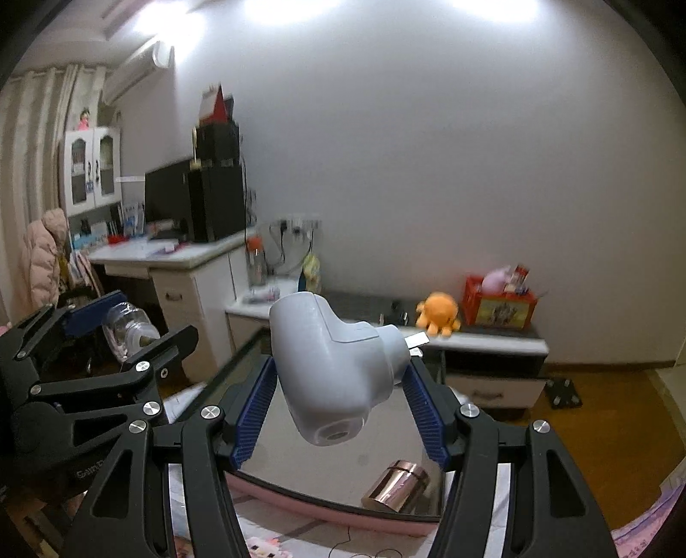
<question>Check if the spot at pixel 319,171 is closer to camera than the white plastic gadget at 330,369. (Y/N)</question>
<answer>N</answer>
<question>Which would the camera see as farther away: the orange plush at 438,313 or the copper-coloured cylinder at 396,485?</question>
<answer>the orange plush</answer>
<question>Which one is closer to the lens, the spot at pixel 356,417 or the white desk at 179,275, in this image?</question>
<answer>the spot at pixel 356,417</answer>
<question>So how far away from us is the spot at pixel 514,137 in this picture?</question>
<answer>837 mm</answer>
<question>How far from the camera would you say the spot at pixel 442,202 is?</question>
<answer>1067 mm</answer>
